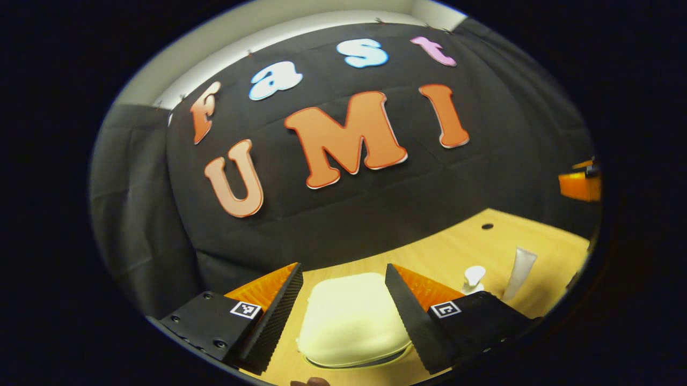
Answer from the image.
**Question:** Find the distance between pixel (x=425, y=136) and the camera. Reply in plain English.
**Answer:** Along the camera's viewing axis, pixel (x=425, y=136) is 504 mm out.

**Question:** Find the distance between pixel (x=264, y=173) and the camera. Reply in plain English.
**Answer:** Along the camera's viewing axis, pixel (x=264, y=173) is 573 mm out.

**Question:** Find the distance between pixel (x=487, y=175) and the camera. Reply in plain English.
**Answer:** Along the camera's viewing axis, pixel (x=487, y=175) is 522 mm out.

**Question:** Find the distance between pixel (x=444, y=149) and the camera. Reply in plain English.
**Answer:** Along the camera's viewing axis, pixel (x=444, y=149) is 514 mm out.

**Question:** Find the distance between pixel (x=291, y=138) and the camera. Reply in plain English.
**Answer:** Along the camera's viewing axis, pixel (x=291, y=138) is 533 mm out.

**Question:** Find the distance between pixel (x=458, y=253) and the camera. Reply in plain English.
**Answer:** Along the camera's viewing axis, pixel (x=458, y=253) is 442 mm out.

